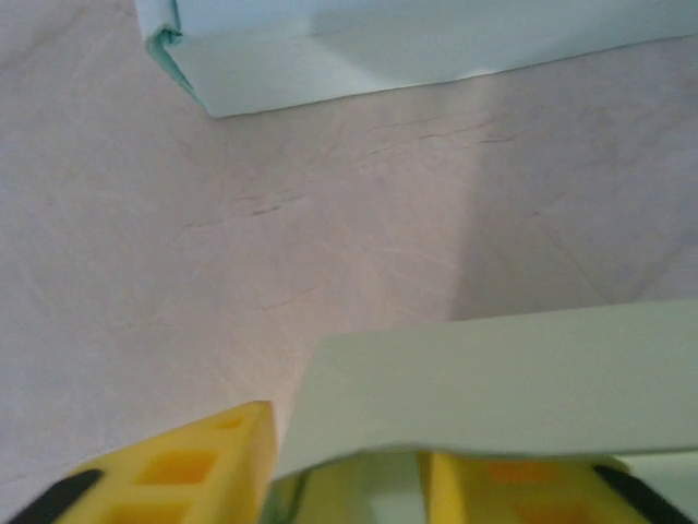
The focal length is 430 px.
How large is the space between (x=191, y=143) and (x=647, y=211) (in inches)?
5.45

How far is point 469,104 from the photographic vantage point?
127 mm

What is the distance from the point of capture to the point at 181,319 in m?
0.123

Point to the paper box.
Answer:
[491,382]

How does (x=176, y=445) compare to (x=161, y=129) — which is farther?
(x=161, y=129)

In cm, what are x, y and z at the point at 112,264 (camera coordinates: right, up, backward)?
(-6.6, 0.0, -12.1)

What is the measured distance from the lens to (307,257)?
124mm

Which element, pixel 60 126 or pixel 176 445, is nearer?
pixel 176 445

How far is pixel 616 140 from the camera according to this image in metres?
0.130

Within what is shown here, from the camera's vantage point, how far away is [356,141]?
0.125m

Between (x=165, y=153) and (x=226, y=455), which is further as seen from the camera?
(x=165, y=153)

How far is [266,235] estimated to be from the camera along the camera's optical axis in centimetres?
12.4

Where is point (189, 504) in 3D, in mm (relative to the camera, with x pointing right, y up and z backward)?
(-20, -32, -56)

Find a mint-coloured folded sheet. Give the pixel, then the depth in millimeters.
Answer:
(436,45), 104 millimeters

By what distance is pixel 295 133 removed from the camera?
12.4 cm

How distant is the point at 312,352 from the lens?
125 millimetres

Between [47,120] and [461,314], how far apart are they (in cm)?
13.2

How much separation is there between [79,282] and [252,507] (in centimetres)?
8.5

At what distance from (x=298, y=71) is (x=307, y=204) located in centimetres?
3.6
